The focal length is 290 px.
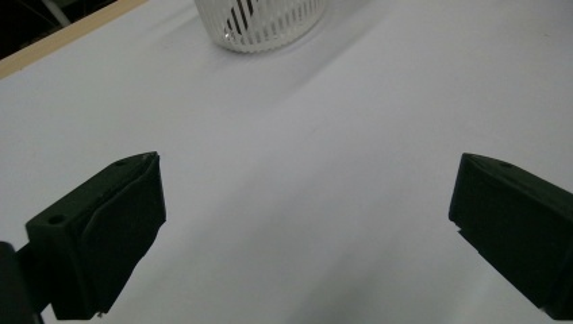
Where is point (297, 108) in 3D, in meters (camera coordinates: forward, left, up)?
(0.219, -0.010, 0.039)

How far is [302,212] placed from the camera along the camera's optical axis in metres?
0.169

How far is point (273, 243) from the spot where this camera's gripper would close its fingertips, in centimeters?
6.4

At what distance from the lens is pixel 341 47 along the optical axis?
255mm

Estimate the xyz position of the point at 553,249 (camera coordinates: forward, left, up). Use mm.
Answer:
(62, -58, -19)

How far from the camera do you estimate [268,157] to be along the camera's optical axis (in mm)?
195

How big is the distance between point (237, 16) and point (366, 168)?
160 millimetres

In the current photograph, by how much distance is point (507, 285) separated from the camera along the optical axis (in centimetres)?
13.5

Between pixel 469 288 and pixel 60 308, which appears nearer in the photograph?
pixel 60 308

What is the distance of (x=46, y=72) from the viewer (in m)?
0.296

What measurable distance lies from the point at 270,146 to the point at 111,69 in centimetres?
19.5

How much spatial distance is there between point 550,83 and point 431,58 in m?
0.079

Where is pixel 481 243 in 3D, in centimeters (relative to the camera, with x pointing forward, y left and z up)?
(8.0, -5.4, -2.3)

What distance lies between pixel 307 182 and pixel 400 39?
16.3 cm

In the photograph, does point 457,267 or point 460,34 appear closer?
point 457,267

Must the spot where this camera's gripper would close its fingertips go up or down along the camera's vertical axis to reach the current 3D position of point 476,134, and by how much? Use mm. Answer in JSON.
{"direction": "up", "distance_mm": 24}

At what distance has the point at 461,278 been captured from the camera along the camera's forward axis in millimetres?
139

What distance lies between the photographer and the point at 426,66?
228 millimetres

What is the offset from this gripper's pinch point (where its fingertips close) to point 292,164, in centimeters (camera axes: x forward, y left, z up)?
(7.7, 0.6, 0.5)

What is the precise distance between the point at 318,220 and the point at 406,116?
9.8cm

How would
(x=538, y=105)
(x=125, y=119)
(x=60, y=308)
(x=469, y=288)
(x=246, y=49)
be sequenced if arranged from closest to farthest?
1. (x=60, y=308)
2. (x=469, y=288)
3. (x=538, y=105)
4. (x=125, y=119)
5. (x=246, y=49)

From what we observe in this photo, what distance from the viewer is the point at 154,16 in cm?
33.5

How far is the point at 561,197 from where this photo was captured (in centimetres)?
6.6

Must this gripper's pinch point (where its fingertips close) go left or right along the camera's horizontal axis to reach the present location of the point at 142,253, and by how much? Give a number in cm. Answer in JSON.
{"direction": "left", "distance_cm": 5.0}

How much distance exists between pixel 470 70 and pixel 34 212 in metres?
0.324

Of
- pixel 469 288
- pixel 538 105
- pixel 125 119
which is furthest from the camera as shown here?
pixel 125 119
